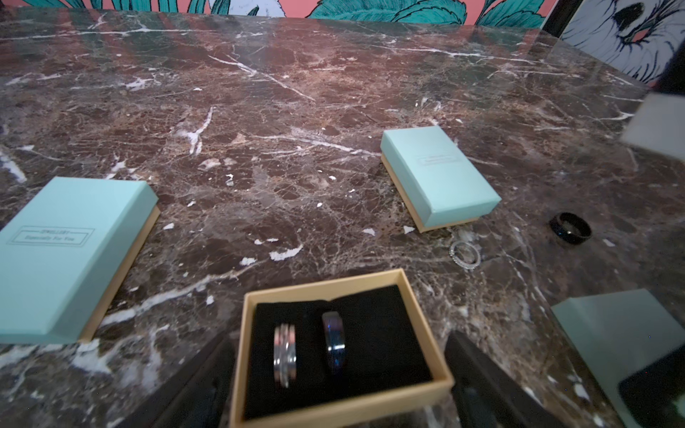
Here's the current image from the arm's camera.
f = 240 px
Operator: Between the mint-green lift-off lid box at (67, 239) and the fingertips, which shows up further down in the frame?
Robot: The fingertips are further down in the frame.
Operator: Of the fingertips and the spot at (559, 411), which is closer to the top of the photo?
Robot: The fingertips are closer to the top edge than the spot at (559, 411).
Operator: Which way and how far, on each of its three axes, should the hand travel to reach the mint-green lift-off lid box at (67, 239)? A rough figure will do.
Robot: The mint-green lift-off lid box at (67, 239) is 5 inches left, 1 inch up and 1 inch forward.
